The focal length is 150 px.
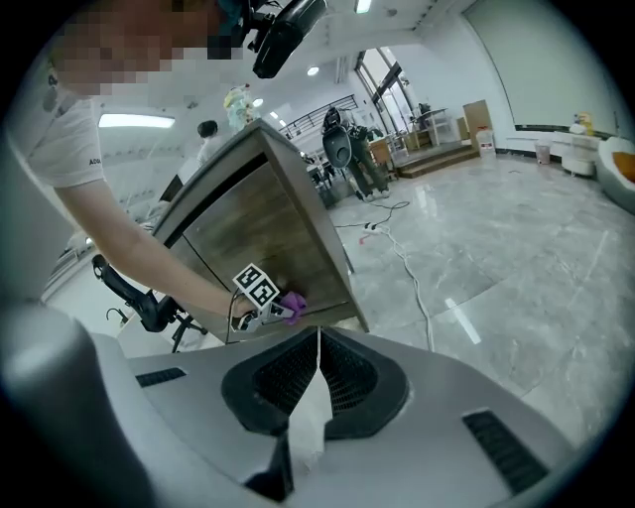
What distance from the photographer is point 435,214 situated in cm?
98.1

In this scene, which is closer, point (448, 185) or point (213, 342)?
point (213, 342)

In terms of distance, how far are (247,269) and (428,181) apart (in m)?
2.322

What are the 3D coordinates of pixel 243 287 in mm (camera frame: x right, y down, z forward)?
(-163, 74, 306)

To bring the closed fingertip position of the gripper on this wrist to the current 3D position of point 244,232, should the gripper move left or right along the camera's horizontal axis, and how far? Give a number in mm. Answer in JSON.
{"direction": "left", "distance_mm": 186}

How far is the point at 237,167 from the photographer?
0.288 metres

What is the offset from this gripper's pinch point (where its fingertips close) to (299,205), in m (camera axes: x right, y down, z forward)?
(-0.036, -0.161, 0.223)

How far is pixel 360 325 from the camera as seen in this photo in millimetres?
597

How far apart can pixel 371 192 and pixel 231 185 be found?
1.985 metres

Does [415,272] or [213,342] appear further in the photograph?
[213,342]

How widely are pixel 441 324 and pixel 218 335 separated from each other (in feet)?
3.329

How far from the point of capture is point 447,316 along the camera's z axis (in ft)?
1.426

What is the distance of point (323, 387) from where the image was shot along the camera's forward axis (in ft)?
1.475

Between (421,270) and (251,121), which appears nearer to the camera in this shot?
(251,121)

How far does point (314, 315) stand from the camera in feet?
1.675

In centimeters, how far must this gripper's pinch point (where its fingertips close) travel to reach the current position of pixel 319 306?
40.0

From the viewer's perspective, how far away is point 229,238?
0.381 m

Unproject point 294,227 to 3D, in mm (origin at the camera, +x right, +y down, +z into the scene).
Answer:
(-57, -62, 356)

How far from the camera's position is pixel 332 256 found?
418 mm

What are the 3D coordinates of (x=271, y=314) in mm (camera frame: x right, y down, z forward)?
(-123, 160, 372)

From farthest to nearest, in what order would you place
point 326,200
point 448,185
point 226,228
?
point 326,200
point 448,185
point 226,228

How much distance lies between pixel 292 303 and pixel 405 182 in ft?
8.090

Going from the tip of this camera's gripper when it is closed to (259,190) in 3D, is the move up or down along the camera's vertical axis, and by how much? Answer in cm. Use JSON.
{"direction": "up", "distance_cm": 19.8}

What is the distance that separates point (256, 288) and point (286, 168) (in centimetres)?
27.9

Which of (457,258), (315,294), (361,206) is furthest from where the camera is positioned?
(361,206)

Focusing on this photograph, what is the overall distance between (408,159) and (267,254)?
3.380 m

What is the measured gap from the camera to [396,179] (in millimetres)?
2380
